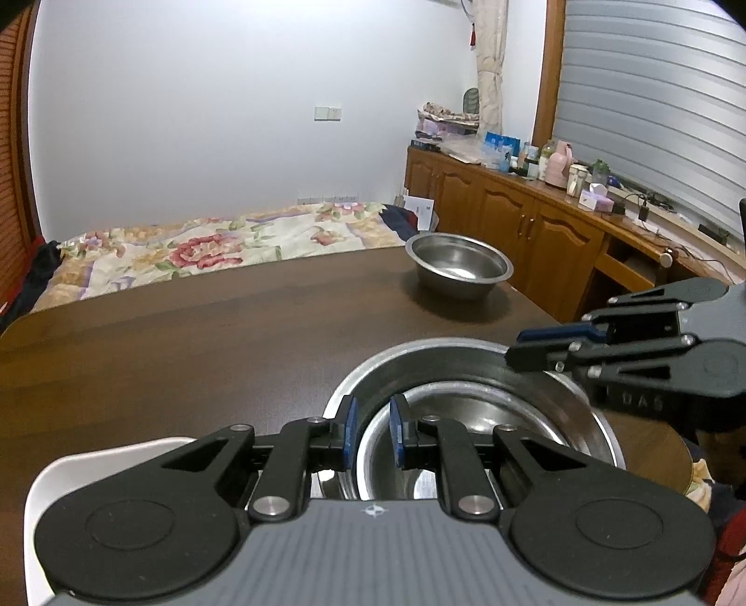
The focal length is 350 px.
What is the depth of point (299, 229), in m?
1.21
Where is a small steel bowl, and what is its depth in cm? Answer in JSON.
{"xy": [465, 255], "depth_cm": 42.8}
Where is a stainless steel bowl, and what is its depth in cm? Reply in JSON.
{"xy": [462, 379], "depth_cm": 21.1}
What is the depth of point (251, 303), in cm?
33.2
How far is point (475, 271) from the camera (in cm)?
42.4
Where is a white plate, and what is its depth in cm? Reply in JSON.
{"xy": [115, 461], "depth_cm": 14.5}
